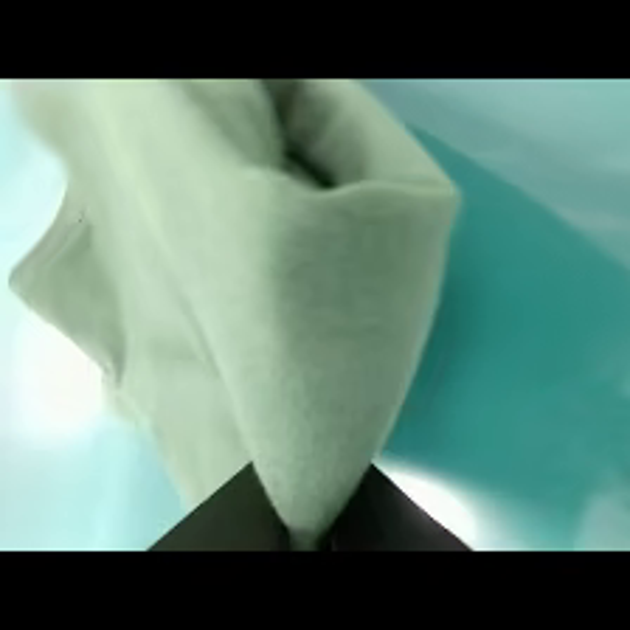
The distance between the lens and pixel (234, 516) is 4.6 inches.
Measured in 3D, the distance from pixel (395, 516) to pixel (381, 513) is 0.1 inches.
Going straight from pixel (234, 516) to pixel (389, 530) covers 1.1 inches.
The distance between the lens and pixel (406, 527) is 4.4 inches.
